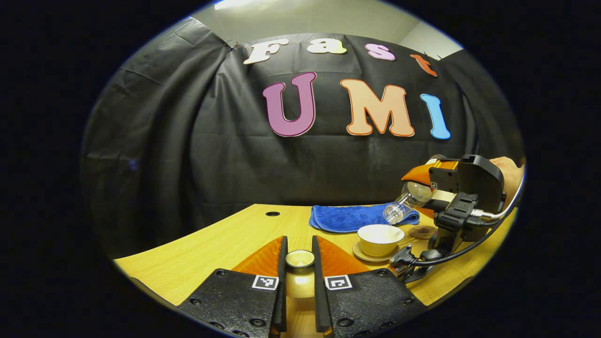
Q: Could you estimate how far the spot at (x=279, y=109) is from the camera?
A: ~620 mm.
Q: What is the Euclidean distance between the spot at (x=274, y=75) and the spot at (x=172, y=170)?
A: ~718 mm.
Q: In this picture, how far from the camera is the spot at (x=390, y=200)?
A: ~587 mm.
